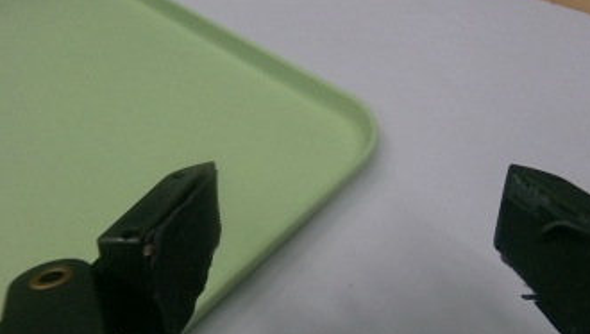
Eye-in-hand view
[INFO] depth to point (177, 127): 218mm
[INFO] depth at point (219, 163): 200mm
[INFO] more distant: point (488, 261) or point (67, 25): point (67, 25)
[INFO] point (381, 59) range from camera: 262mm
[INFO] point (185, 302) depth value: 78mm
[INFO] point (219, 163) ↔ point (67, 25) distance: 190mm
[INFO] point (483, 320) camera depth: 143mm
